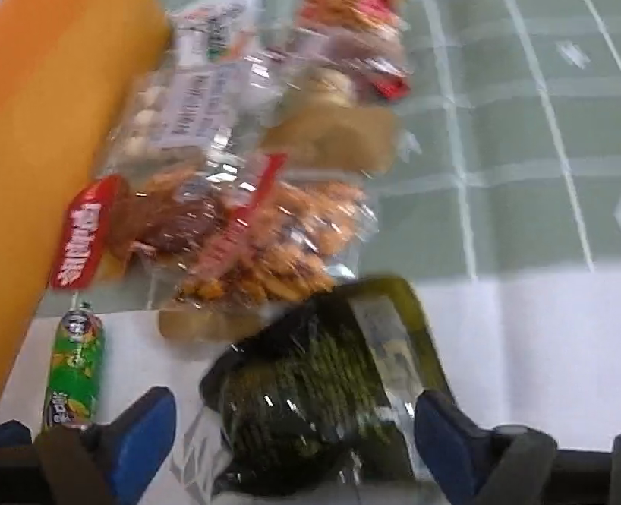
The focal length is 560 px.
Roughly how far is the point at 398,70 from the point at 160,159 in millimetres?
125

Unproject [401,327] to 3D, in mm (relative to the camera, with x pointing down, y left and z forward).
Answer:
(20, -25, 154)

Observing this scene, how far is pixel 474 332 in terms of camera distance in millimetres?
200

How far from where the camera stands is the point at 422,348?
0.151 metres

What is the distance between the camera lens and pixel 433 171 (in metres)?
0.242

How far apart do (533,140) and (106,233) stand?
0.210 meters

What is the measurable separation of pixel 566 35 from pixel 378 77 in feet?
0.358

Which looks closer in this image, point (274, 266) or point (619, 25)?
point (274, 266)

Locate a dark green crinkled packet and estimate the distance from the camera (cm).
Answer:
[329,385], 14.7 cm

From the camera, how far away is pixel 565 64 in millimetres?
253

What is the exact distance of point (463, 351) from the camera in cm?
19.7

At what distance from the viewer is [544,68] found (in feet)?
0.838

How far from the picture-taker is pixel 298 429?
0.144m

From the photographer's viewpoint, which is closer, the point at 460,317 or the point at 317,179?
the point at 460,317

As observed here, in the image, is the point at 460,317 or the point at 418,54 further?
the point at 418,54

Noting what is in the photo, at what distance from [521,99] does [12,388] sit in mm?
284

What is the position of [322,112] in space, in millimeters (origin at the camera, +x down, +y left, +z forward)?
(-59, -5, 238)

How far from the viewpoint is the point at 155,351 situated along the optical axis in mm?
236
